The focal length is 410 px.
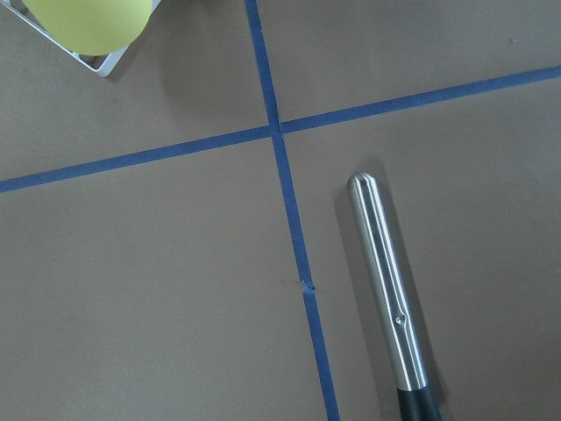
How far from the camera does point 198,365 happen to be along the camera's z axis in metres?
0.346

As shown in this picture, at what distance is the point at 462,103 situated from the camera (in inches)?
13.33

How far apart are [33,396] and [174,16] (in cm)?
35.2

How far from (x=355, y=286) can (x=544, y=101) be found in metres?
0.219

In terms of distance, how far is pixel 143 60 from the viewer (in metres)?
0.352

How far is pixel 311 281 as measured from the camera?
34.3 cm

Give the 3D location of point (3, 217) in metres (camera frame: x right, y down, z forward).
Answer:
(-0.243, 0.004, 0.356)

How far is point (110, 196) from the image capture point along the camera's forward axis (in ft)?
1.153

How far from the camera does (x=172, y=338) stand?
0.347m

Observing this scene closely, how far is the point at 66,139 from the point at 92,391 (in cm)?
21.9

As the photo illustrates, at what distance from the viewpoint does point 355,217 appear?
13.13 inches

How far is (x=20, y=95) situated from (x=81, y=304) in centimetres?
19.2

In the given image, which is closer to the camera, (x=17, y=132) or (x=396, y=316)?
(x=396, y=316)

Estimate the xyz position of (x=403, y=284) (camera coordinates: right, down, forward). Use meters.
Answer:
(0.098, 0.057, 0.327)

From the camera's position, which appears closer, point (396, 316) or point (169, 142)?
point (396, 316)

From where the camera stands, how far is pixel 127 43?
0.890ft

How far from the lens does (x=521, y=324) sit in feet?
1.095

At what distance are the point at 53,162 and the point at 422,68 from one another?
326mm

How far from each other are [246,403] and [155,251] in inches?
5.92

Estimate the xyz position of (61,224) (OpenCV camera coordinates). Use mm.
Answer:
(-190, 10, 353)

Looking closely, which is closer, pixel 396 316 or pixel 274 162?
pixel 396 316
